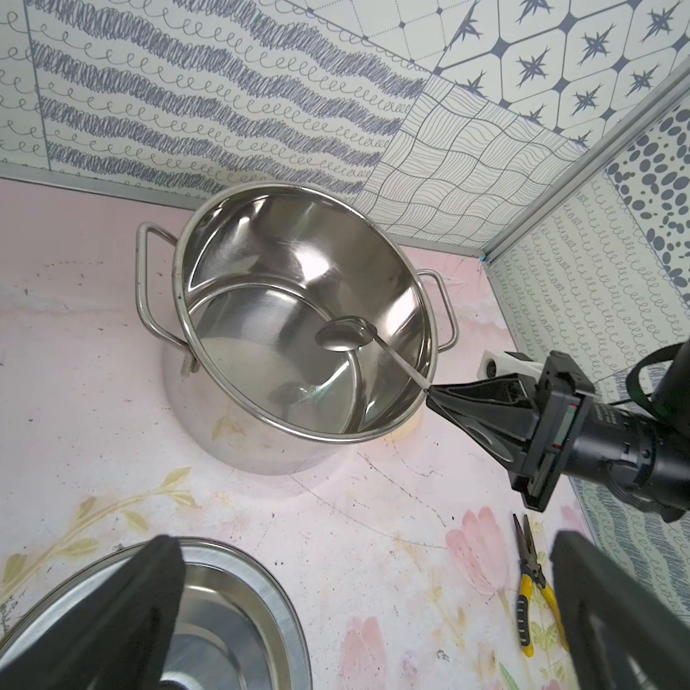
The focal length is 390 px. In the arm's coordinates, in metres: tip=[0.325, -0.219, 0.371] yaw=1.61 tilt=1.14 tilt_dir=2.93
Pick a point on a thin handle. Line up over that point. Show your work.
Thin handle: pixel (145, 228)
Going straight down, the gripper lands at: (187, 609)
Gap right in the picture ≈ -0.108 m
Gap up in the picture ≈ 0.225 m
Picture right, in the arm's axes = (cos(yaw), sin(yaw)) = (cos(1.61), sin(1.61)) = (-0.039, 0.999)
Picture up, in the arm's axes = (-sin(yaw), cos(yaw)) = (-0.999, -0.039)
Move = gap right * picture right + gap up * picture up = -0.108 * (-0.039, 0.999) + 0.225 * (-0.999, -0.039) = (-0.221, -0.117) m
Goal = tip + move = (0.325, -0.219) + (-0.221, -0.117) = (0.104, -0.336) m
Length of the move = sqrt((-0.221)^2 + (-0.117)^2) = 0.250 m
Lined up already (within 0.02 m)? 0.250 >= 0.02, so no
